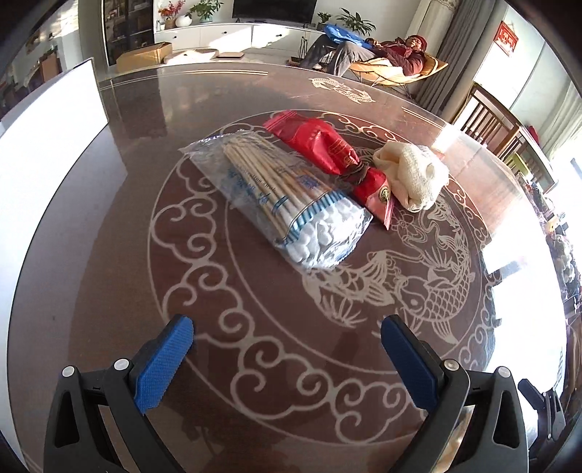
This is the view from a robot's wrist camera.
- From this vantage point, how far off is pixel (230, 381)? Give it in mm.
- ~102 millimetres
- Now determine: pixel (270, 96) or the cream knitted glove at (411, 175), which is farther from the camera?
- pixel (270, 96)
- Estimate how far from the lens pixel (133, 237) is. Give it in mm.
- ~128 millimetres
- Which sits in front relative to the camera, the red packet at (327, 153) or pixel (462, 139)?
- the red packet at (327, 153)
- From the camera, how far is pixel (180, 207)? Give it in mm.
- ~144 millimetres
- Would you say pixel (154, 342) sits under 160 millimetres away from the camera?
- yes
